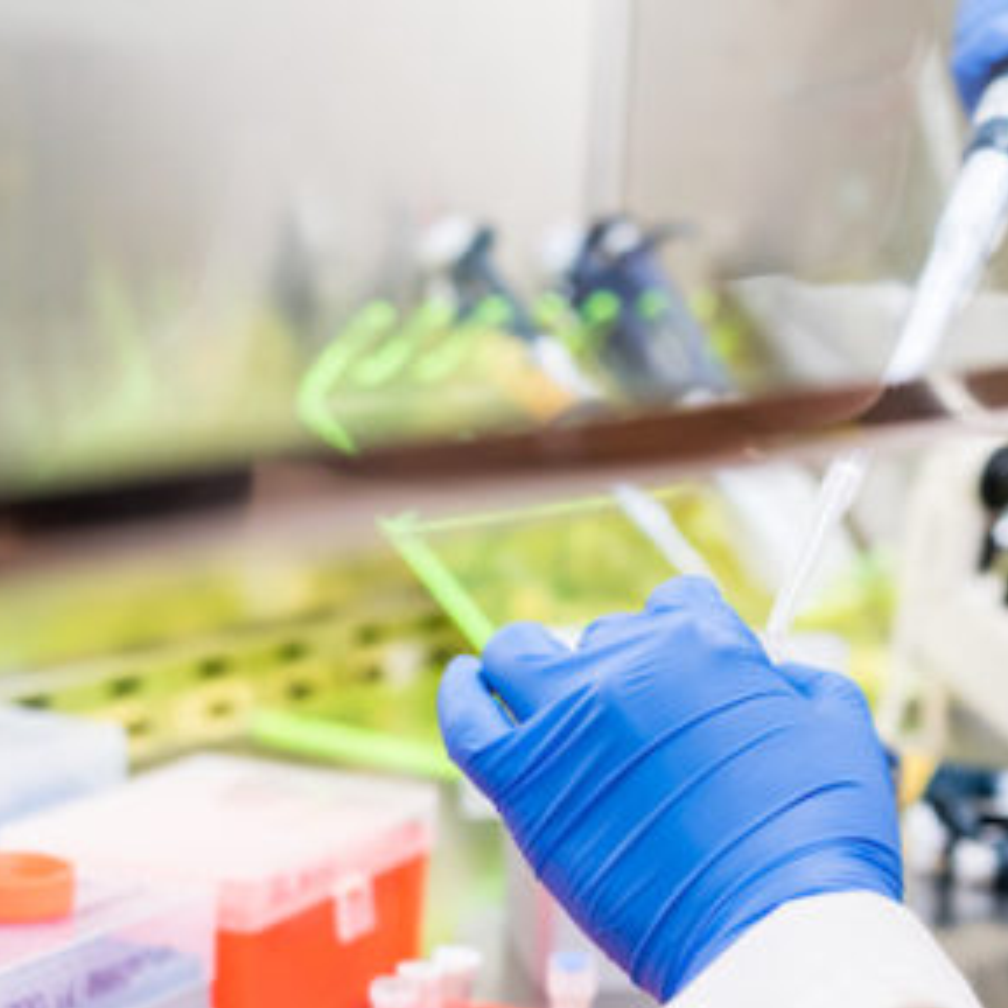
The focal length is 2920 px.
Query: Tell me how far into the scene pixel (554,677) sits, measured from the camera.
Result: About 716 millimeters.
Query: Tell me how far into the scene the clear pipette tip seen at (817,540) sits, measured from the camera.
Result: About 769 millimeters.
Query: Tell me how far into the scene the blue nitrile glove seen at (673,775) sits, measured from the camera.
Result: About 712 millimeters.
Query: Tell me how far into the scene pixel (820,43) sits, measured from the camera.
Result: About 756 millimeters.
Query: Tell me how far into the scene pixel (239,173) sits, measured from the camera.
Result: About 620 millimeters.
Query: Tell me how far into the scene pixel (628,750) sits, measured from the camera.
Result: About 709 millimeters.
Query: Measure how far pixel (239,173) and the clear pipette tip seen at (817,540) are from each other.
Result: About 210 millimeters.
